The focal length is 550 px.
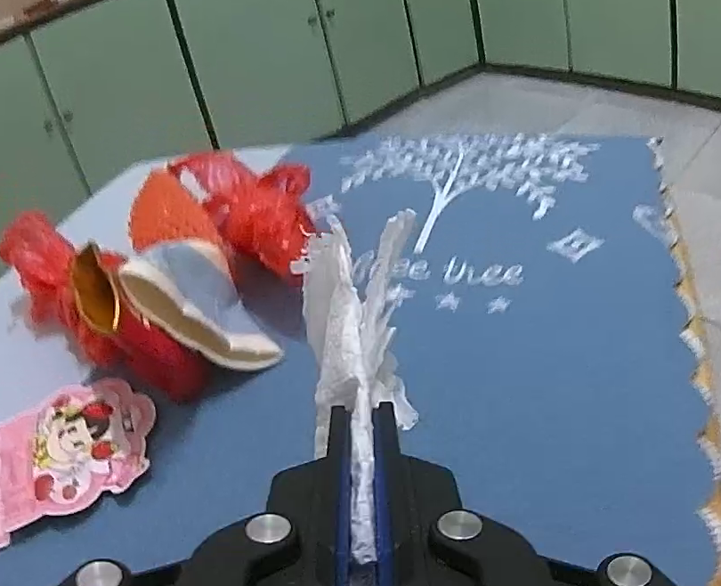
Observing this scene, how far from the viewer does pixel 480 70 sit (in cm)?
239.3

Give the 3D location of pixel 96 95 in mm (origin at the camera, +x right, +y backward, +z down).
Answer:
(-757, -1368, -561)

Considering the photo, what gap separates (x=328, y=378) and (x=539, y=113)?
6.509 ft

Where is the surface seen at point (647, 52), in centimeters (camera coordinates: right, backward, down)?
(109.6, -174.0, -90.9)

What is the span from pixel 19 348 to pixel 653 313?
415 millimetres

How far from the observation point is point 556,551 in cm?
17.0

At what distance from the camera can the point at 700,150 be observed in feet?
4.686

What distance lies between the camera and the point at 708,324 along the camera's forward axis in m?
0.893

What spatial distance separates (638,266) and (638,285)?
18 millimetres

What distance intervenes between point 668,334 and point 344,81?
1.858 meters

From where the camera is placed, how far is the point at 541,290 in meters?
0.283

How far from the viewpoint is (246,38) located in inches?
62.84

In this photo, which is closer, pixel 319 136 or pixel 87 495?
pixel 87 495

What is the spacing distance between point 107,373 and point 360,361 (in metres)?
0.237

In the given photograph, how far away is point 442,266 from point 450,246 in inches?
0.88

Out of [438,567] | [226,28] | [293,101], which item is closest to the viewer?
[438,567]

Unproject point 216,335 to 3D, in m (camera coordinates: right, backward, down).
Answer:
(-0.071, -0.266, 0.021)

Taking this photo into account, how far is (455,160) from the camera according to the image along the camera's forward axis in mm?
432

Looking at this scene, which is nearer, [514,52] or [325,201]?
[325,201]

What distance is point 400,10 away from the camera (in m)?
1.952

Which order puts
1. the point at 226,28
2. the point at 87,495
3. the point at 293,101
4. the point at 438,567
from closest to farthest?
the point at 438,567
the point at 87,495
the point at 226,28
the point at 293,101

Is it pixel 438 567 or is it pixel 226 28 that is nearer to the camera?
pixel 438 567

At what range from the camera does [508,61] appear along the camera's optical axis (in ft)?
7.465
